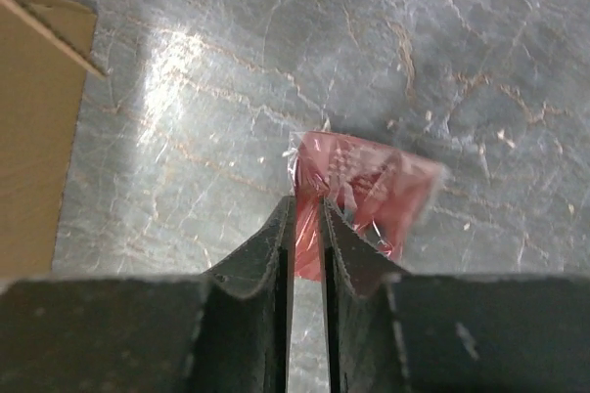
In relation to the cardboard near column 42, row 82, is the red plastic packet near column 382, row 185 right or left in the image?
Right

Ignoring left and right, is the red plastic packet near column 382, row 185 up or down from the cardboard near column 42, row 82 in the picture?
Down

